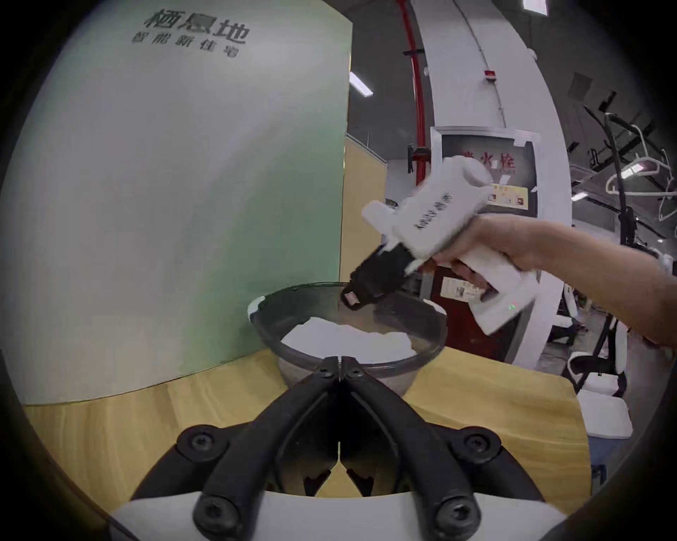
From the viewpoint of this photo, the surface at x=196, y=269 is twelve inches away.
Of the surface at x=470, y=396 and the surface at x=298, y=409, the one in front from the camera's view is the surface at x=298, y=409.
A straight line from the surface at x=343, y=99 to the surface at x=232, y=132 would be sixteen inches long.
The surface at x=343, y=99 lies at roughly nineteen inches from the camera.
The distance of the surface at x=352, y=379 from the surface at x=470, y=396 is about eighteen inches.
Seen from the camera, the surface at x=352, y=379 lies at a depth of three inches.
The segment joining the surface at x=196, y=269 and the surface at x=464, y=389 has a length of twenty-five inches.
For the surface at x=464, y=389 versus the surface at x=232, y=132, the deeper object is the surface at x=464, y=389.
